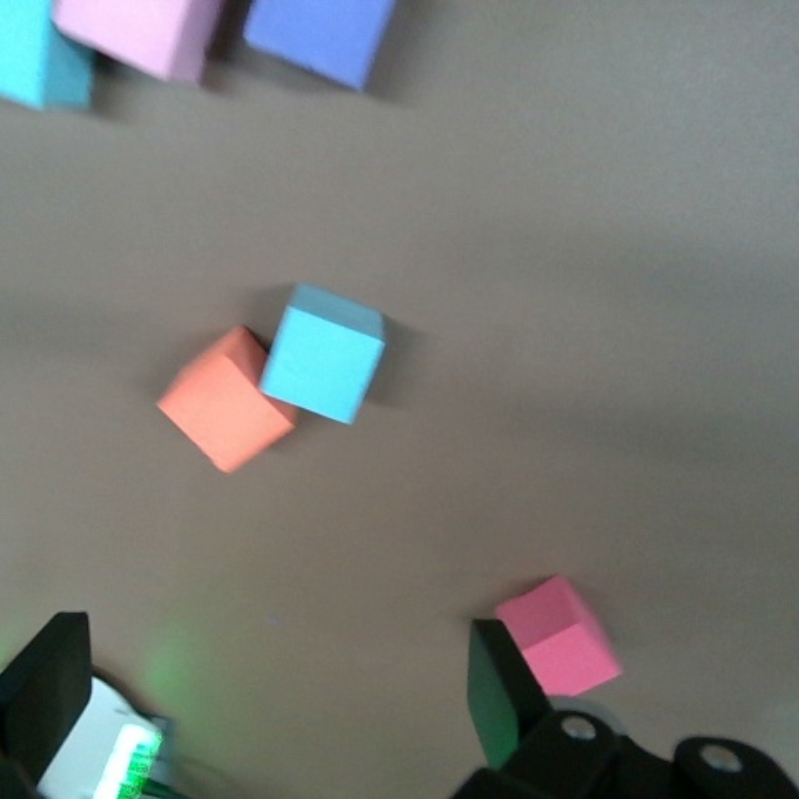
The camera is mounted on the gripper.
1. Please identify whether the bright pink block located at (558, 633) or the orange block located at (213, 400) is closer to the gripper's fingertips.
the orange block
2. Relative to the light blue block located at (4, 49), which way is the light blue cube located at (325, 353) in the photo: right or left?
right
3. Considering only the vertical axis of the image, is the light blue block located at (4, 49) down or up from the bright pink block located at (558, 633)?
up
